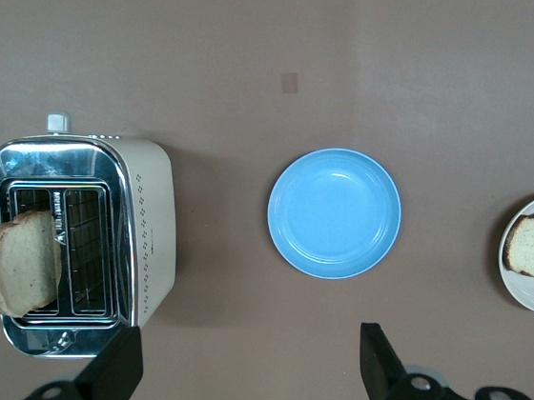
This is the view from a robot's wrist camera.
Project the fingertip-to-toaster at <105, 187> vector onto the approach axis: how long is it?
[A] 105.2 cm
[B] 10.4 cm
[C] 48.6 cm
[D] 22.5 cm
Answer: D
How far must I push the gripper forward so the fingertips line up with the slice at <20, 265>?
[A] 6.4 cm
[B] 3.6 cm
[C] 20.5 cm
[D] 11.4 cm
Answer: C
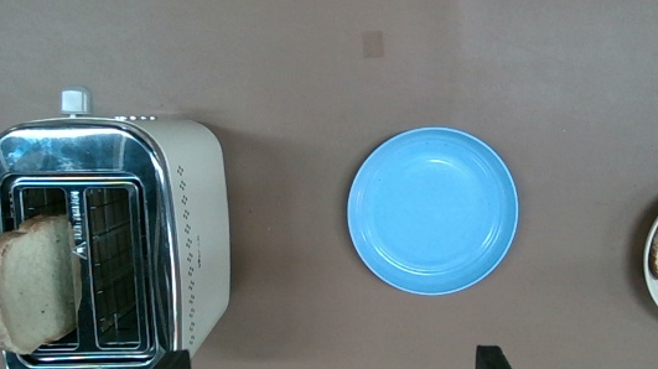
Project the fingertip-to-toaster vector onto the approach axis: how long is it?
[A] 11.4 cm
[B] 22.7 cm
Answer: B
How far must I push the gripper forward so the fingertips line up with the blue plate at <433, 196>?
[A] 40.8 cm
[B] 18.8 cm
[C] 8.7 cm
Answer: A
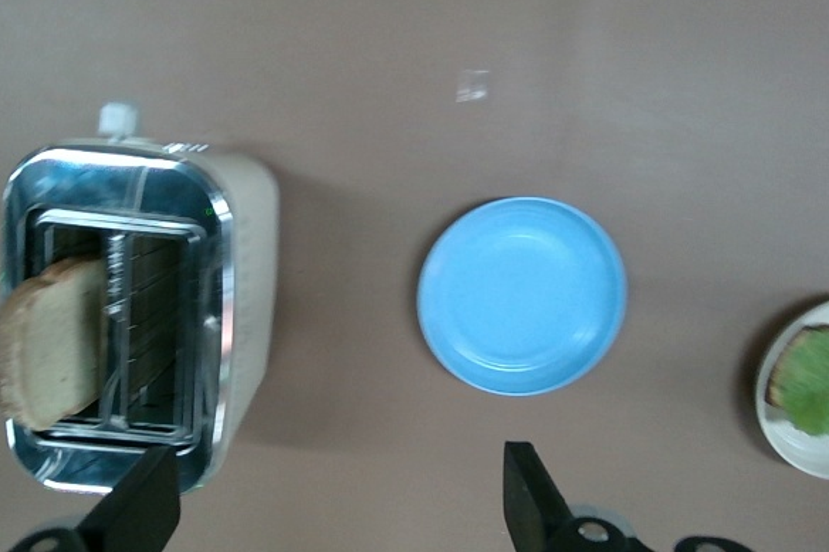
Project the fingertip-to-slice at <48, 342> vector onto the approach axis: how long is it?
[A] 8.6 cm
[B] 17.4 cm
Answer: B
How far must I push the gripper forward so the fingertips line up with the blue plate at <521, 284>?
[A] 53.4 cm
[B] 38.1 cm
Answer: B
